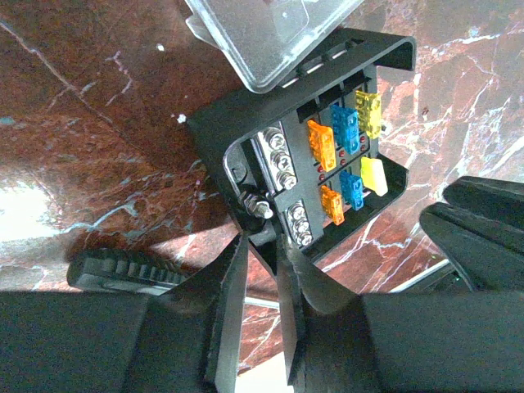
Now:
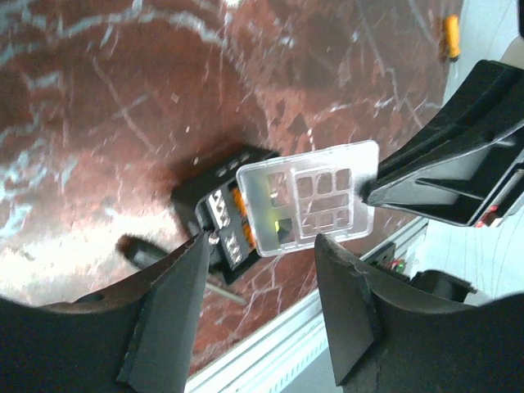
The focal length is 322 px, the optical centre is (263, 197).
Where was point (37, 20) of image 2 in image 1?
out of view
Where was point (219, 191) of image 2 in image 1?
moved
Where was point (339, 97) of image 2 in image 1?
[487, 15]
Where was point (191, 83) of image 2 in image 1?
out of view
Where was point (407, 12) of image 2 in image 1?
out of view
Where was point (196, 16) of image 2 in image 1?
out of view
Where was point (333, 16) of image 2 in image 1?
out of view
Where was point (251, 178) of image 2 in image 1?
moved
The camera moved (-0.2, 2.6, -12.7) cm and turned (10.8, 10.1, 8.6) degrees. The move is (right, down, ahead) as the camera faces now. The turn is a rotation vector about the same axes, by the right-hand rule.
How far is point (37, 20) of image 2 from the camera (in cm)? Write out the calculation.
Same point in image 1: out of view, so can't triangulate
Depth by eye: about 15.3 cm
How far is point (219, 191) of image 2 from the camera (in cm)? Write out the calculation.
Same point in image 1: it moved, so can't triangulate
Depth by eye: about 22.8 cm
